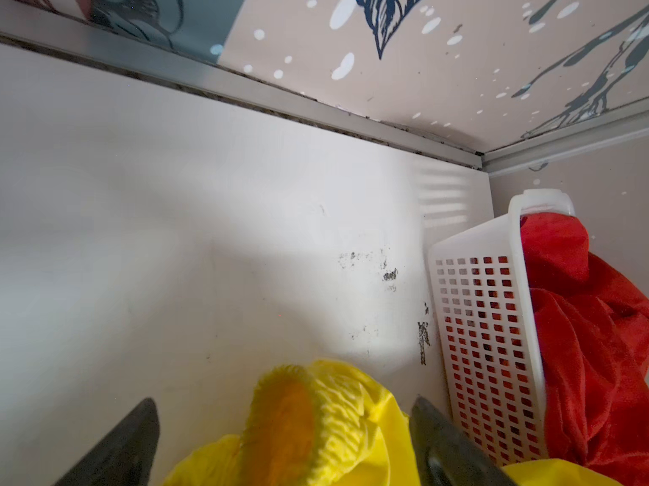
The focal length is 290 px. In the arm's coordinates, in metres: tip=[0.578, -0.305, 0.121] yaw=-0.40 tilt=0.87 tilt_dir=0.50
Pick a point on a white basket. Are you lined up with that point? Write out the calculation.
White basket: pixel (488, 339)
Spot straight below the gripper: (177, 362)
Error right in the image ≈ 0.294 m
Error up in the image ≈ -0.003 m
Image right, in the arm's axes = (cos(yaw), sin(yaw)) = (cos(-0.40), sin(-0.40)) = (0.921, -0.389)
Image up, in the arm's axes = (-sin(yaw), cos(yaw)) = (0.389, 0.921)
Move = error right · image right + error up · image up = 0.294 · (0.921, -0.389) + (-0.003) · (0.389, 0.921) = (0.270, -0.117) m
New position = tip + move = (0.578, -0.305) + (0.270, -0.117) = (0.848, -0.422) m
Length of the move = √(0.270² + (-0.117)²) = 0.294 m
Lined up (within 0.02 m)? 0.294 ≥ 0.02, so no
